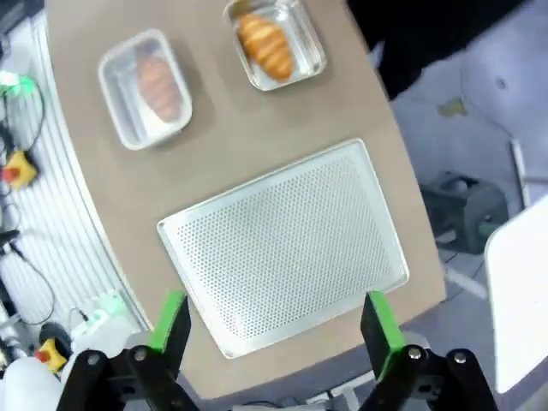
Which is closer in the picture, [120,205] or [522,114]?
[120,205]

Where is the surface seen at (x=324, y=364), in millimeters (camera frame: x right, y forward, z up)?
(280, 1565, -848)

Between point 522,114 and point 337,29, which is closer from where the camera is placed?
point 337,29

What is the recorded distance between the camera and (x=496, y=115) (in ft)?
4.808

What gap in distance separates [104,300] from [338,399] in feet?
4.935

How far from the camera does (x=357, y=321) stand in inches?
23.52

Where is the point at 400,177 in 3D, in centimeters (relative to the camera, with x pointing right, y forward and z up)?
(24.3, 56.4, 6.5)

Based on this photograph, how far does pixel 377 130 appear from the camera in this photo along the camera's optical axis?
54.9 centimetres

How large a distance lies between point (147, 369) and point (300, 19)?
551 mm

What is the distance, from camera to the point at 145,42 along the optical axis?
1.489 feet

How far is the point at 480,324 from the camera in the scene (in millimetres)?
1608

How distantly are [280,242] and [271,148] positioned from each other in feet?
0.560

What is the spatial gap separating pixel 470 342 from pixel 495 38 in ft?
6.583

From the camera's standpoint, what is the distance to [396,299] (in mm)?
597

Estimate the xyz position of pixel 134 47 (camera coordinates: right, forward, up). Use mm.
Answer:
(-248, 454, 290)

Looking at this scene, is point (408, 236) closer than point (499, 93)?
Yes

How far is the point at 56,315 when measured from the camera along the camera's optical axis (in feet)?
2.274

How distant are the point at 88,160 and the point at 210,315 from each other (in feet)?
1.269

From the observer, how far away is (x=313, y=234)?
1.859 ft

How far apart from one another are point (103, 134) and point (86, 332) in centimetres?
48.0

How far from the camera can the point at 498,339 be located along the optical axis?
25.19 inches
